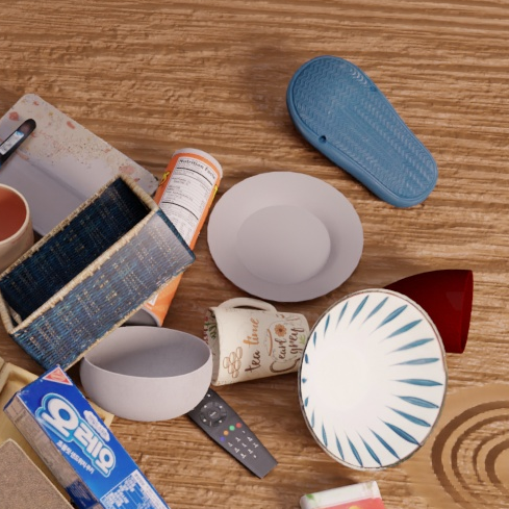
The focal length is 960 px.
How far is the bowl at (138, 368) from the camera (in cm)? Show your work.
Opposite edges: (79, 373), (212, 373)
Real size ~ 13.3 cm
Size in pixels = 212 - 79 = 133 px
Depth = focal length * real size / size in pixels = 960 * 13.3 / 133 = 96.0 cm
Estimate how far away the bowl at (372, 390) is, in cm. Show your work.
Opposite edges: (372, 289), (372, 470)
Real size ~ 18.1 cm
Size in pixels = 470 - 289 = 181 px
Depth = focal length * real size / size in pixels = 960 * 18.1 / 181 = 96.0 cm
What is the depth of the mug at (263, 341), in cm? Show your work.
Opposite edges: (204, 332), (309, 332)
Real size ~ 11.0 cm
Size in pixels = 309 - 204 = 105 px
Depth = focal length * real size / size in pixels = 960 * 11.0 / 105 = 100.6 cm
